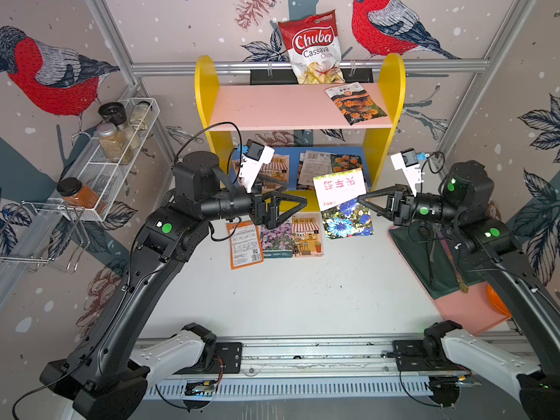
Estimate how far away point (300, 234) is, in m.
0.993
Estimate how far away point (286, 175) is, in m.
0.982
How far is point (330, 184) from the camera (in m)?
0.605
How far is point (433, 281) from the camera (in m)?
0.880
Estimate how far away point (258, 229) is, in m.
1.003
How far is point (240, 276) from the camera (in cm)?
91.5
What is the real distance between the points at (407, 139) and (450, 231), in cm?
81.2
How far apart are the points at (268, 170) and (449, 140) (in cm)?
79.5
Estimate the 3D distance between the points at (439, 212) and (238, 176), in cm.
38.6
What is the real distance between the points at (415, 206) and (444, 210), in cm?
5.2
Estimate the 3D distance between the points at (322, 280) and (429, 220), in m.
0.446
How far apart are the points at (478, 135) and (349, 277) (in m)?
0.720
